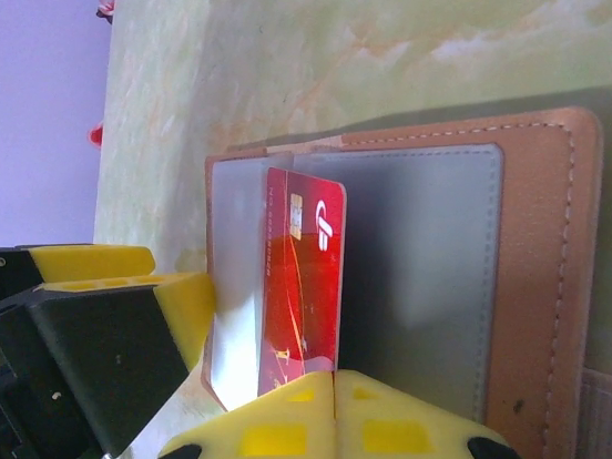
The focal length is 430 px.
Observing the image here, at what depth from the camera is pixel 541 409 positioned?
70 millimetres

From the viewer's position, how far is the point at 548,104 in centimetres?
7.6

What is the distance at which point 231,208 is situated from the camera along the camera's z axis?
168mm

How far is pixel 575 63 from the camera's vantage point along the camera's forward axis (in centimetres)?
7.2

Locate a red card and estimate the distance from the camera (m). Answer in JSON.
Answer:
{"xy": [301, 279], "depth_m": 0.113}

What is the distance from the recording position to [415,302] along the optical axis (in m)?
0.09

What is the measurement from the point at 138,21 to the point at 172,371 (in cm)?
36.1

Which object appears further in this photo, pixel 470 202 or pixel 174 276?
pixel 174 276

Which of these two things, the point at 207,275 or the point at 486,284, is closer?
the point at 486,284

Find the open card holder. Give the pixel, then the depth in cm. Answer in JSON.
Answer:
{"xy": [573, 268], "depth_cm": 6.7}

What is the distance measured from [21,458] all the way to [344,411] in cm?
11.6

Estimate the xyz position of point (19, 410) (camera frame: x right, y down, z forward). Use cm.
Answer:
(-8.5, 5.4, 13.1)

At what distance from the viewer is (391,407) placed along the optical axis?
7.3cm

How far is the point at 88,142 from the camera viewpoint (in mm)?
604

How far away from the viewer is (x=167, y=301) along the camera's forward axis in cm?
15.4

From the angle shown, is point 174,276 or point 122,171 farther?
point 122,171

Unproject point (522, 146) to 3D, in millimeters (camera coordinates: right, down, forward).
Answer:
(39, -15, 75)

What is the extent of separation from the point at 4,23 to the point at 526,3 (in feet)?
2.17

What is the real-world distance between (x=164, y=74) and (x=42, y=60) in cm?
37.6
